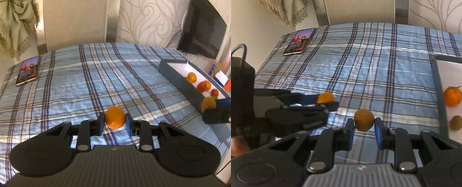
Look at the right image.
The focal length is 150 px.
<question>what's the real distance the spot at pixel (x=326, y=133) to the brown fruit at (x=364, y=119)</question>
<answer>The segment joining the spot at pixel (x=326, y=133) and the brown fruit at (x=364, y=119) has a length of 5.4 cm.</answer>
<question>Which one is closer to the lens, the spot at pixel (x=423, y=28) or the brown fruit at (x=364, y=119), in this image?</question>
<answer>Looking at the spot at pixel (x=423, y=28) and the brown fruit at (x=364, y=119), the camera sits closer to the brown fruit at (x=364, y=119).</answer>
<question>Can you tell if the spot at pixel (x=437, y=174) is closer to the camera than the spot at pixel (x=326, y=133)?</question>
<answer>yep</answer>
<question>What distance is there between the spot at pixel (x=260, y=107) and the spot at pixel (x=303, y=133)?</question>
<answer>The straight-line distance between the spot at pixel (x=260, y=107) and the spot at pixel (x=303, y=133) is 10.5 cm.</answer>
